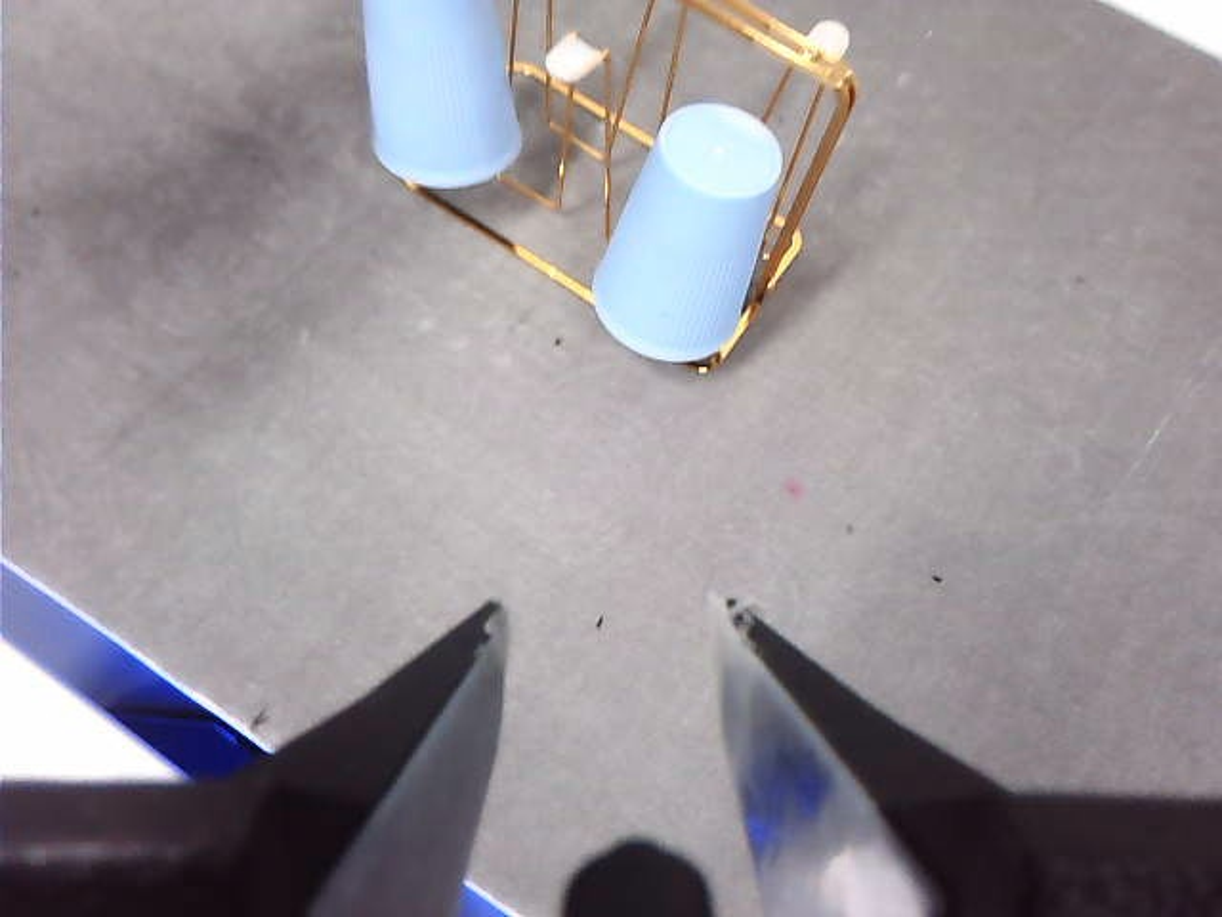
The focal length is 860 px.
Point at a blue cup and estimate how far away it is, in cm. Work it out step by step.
Pixel: (447, 132)
Opposite edges: (371, 97), (508, 86)
Size in pixels = sqrt((508 - 371)**2 + (97 - 86)**2) = 137 px
Physical size ~ 6.9 cm
Distance from the camera = focal length * physical size / size in pixels = 860 * 6.9 / 137 = 43.3 cm
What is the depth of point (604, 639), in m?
0.432
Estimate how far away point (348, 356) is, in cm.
47.1
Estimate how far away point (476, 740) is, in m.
0.107
